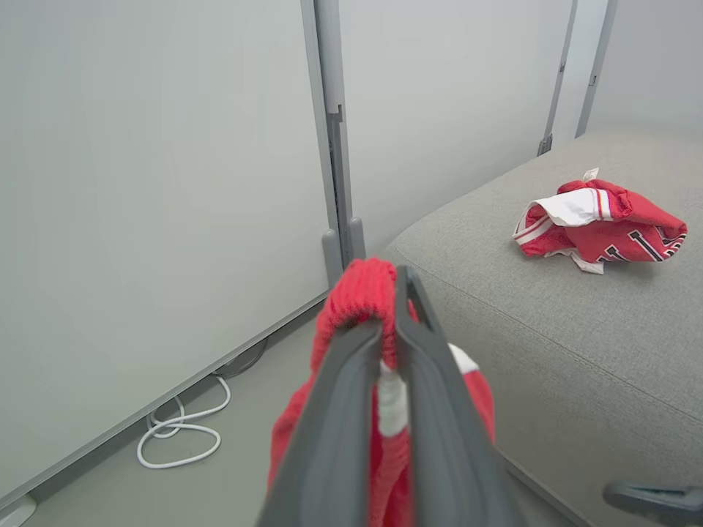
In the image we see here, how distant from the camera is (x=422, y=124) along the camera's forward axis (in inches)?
34.08

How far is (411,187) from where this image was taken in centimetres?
94.2

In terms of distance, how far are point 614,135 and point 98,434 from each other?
1376 mm

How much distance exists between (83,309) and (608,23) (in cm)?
154.5

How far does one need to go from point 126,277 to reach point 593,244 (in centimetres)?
66.3

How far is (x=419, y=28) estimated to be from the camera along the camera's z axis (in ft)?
2.40

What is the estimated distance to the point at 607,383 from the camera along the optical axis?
0.34 metres

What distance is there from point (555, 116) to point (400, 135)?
0.86m

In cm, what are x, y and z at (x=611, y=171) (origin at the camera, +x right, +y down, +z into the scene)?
(53.3, -18.9, 66.0)

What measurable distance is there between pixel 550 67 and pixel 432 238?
3.414 feet

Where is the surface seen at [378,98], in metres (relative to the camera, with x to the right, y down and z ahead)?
(0.059, -0.352, 0.748)

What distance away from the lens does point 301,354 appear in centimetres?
84.3

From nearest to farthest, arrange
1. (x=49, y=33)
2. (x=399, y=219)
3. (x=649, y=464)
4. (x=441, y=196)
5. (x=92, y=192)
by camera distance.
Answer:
(x=649, y=464) < (x=49, y=33) < (x=92, y=192) < (x=399, y=219) < (x=441, y=196)

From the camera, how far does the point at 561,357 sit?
37.0 cm

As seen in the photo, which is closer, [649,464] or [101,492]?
[649,464]

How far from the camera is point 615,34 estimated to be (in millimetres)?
1006

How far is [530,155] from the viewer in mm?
1323

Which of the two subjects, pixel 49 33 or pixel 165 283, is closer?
pixel 49 33

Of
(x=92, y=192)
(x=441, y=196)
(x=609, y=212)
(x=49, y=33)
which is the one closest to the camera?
(x=609, y=212)

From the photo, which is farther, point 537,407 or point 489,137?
point 489,137

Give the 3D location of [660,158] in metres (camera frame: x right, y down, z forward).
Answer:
(0.705, -0.241, 0.713)

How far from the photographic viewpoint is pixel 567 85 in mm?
1200

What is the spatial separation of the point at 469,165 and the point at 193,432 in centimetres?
98.9
